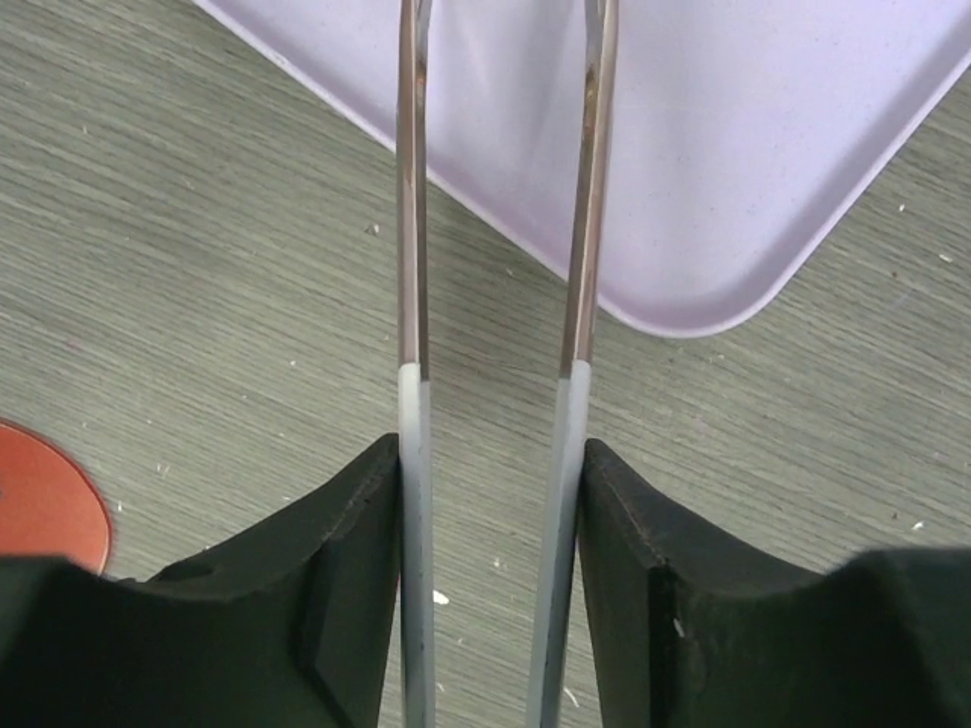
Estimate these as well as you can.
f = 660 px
* **the metal tweezers near (417, 542) offset left or right:** Left: 14 millimeters.
* **the tray near (780, 91) fingertip range:** 139 millimeters.
